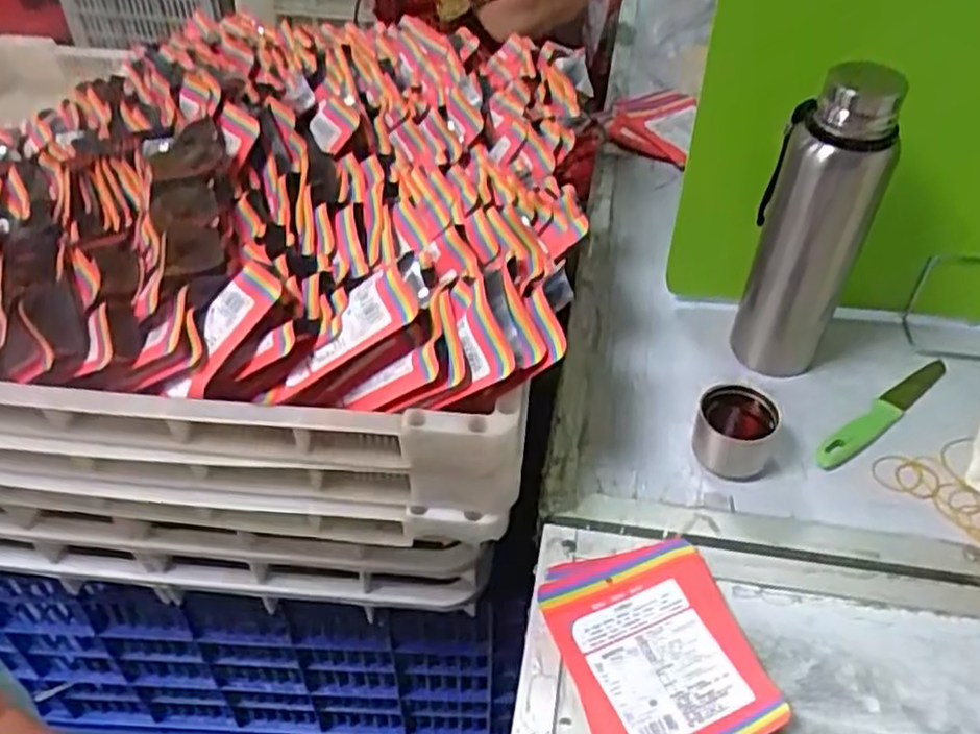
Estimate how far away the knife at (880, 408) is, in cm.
68.7
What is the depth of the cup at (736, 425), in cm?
64.1
